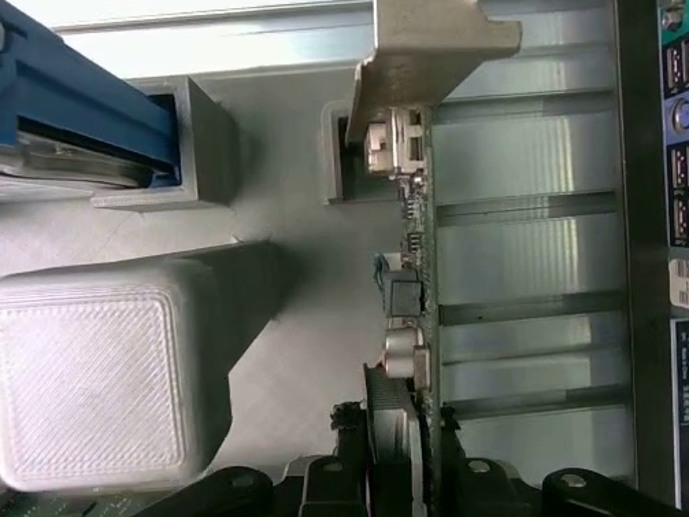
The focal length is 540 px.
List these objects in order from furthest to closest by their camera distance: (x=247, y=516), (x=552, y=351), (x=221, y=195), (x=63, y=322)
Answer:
(x=552, y=351) → (x=221, y=195) → (x=247, y=516) → (x=63, y=322)

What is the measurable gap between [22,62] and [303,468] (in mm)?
91

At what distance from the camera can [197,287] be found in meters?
0.074

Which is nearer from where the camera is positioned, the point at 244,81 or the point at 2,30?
the point at 2,30

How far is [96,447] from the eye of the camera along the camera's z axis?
0.069 metres

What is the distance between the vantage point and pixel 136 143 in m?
0.143

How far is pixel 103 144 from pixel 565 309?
17.5 cm

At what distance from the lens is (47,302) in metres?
0.069

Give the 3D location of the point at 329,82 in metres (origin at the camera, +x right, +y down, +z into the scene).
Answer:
(-0.006, -0.067, 0.207)

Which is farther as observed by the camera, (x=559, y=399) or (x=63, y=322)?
(x=559, y=399)

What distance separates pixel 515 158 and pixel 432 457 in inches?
5.25

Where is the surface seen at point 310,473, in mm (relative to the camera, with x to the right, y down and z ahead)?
(-7, 42, 104)

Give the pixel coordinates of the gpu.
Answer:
(412, 276)

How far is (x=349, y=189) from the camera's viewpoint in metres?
0.189

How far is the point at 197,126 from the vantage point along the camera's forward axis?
17.1 centimetres

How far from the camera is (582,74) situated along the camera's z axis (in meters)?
0.206

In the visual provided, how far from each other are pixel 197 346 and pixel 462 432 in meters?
0.172

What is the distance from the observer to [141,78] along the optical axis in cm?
21.0
